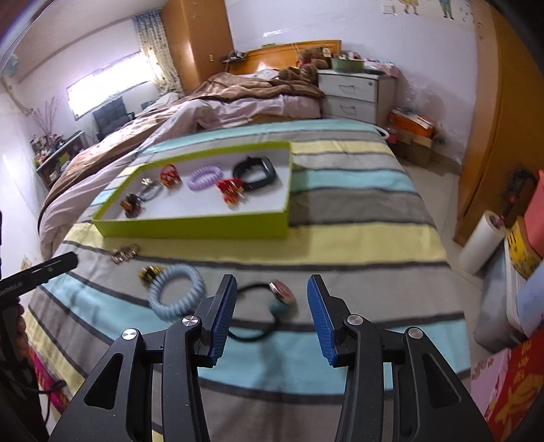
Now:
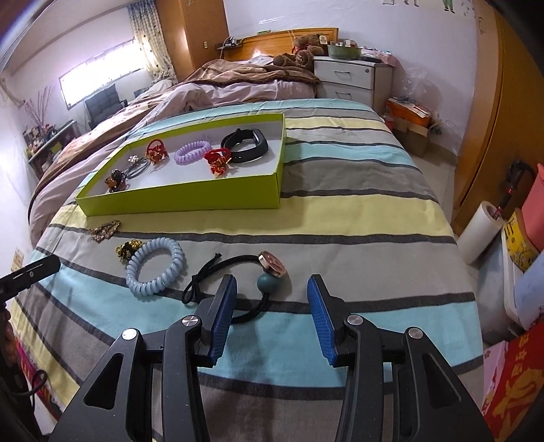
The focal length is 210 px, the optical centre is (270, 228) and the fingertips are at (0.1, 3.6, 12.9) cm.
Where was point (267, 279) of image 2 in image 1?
[278, 305]
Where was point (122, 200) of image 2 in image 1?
[140, 226]
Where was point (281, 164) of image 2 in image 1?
[288, 194]
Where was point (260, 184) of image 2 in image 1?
[271, 219]
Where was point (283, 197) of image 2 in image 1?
[290, 227]
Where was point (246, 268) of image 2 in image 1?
[259, 294]
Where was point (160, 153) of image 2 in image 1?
[173, 178]
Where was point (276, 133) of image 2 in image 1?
[284, 160]
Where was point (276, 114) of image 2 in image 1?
[283, 141]
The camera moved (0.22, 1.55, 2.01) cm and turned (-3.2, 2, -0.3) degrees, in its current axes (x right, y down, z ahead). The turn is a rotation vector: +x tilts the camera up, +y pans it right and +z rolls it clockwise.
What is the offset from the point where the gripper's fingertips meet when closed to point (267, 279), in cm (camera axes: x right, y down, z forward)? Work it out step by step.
In image 1: (278, 305)
Lens distortion: too large to triangulate
Depth ≈ 12.2 cm
Right of the camera = (x - centre x) * depth / focal length = (267 - 270) * 12.2 / 210 = -0.2 cm
Down from the camera = (y - centre y) * depth / focal length = (279 - 228) * 12.2 / 210 = 3.0 cm
From the fingertips = (right, down, depth) - fingertips = (-0.2, 3.0, 12.2) - (0.1, 3.6, 12.9) = (-0.3, -0.6, -0.7) cm
Between the fingers? yes
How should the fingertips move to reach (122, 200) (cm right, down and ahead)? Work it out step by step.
In image 1: (140, 226)
Lens distortion: too large to triangulate
Depth ≈ 18.1 cm
Right of the camera ≈ -15.7 cm
Down from the camera ≈ -3.0 cm
From the fingertips = (right, down, depth) - fingertips = (-15.7, -3.0, 18.1) - (0.1, 3.6, 12.9) = (-15.8, -6.6, 5.2) cm
Between the fingers? no
